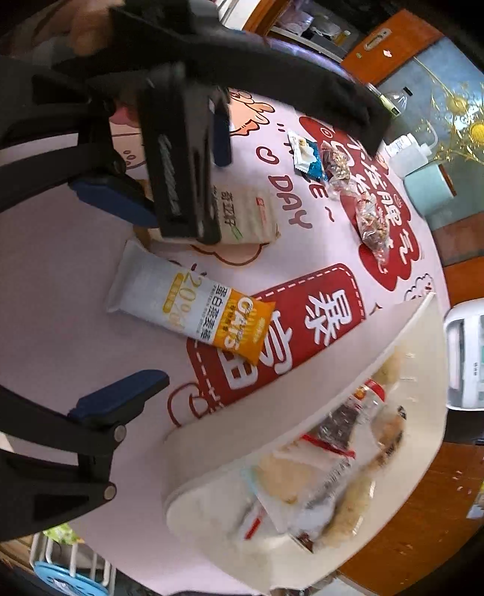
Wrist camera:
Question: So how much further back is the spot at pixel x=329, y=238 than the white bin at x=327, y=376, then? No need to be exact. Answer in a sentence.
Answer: The extra depth of the spot at pixel x=329, y=238 over the white bin at x=327, y=376 is 99 millimeters.

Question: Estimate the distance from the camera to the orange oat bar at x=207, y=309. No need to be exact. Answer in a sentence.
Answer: The range from the camera to the orange oat bar at x=207, y=309 is 155 millimeters.

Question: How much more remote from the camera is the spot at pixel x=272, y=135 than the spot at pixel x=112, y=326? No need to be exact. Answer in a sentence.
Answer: Subtracting the depth of the spot at pixel x=112, y=326 from that of the spot at pixel x=272, y=135 gives 92 millimeters.

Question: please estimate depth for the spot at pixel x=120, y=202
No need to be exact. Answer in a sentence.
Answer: Measured from the camera, the spot at pixel x=120, y=202 is 77 millimeters away.

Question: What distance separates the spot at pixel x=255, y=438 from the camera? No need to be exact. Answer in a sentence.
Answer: Judging by eye, the spot at pixel x=255, y=438 is 97 millimeters from the camera.

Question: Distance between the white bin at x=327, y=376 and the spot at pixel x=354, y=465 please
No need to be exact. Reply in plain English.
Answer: Straight-line distance, the white bin at x=327, y=376 to the spot at pixel x=354, y=465: 111 millimeters.

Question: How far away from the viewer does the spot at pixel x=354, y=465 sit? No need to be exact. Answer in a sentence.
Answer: The estimated depth of the spot at pixel x=354, y=465 from the camera is 143 millimeters.

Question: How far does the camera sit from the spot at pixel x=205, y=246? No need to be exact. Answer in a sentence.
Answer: The spot at pixel x=205, y=246 lies at roughly 183 millimeters from the camera.

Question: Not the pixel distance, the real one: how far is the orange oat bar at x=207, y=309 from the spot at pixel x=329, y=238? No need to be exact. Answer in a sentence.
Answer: The direct distance between the orange oat bar at x=207, y=309 and the spot at pixel x=329, y=238 works out to 171 millimeters.

